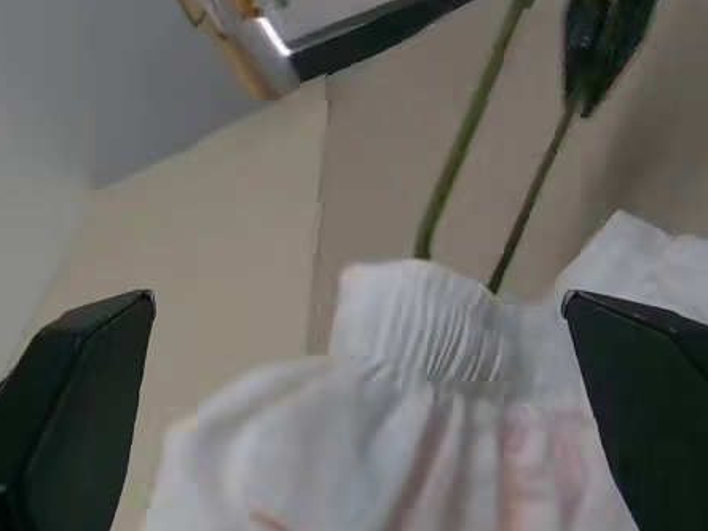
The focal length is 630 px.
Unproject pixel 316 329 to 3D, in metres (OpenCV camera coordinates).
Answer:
(-0.029, 0.048, 0.478)

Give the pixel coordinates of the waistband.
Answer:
(420, 335)

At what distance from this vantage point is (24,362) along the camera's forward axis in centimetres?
7.0

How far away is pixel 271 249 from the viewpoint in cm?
58.7

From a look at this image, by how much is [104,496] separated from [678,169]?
41.1 cm

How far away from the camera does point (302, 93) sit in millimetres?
805

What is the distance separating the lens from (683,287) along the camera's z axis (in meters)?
0.331

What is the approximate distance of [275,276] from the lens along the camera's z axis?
21.78 inches

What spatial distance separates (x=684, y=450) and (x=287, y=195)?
1.918 ft

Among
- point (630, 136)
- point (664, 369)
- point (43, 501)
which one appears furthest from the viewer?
point (630, 136)

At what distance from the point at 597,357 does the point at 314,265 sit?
438 millimetres

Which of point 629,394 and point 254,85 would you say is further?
point 254,85

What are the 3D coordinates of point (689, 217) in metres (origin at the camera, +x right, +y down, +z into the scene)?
(0.191, -0.027, 0.376)

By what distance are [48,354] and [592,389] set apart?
0.081 m

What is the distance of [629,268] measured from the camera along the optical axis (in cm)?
35.3

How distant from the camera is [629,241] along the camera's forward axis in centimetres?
36.9

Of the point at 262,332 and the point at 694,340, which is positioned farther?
the point at 262,332

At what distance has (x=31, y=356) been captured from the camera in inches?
2.79
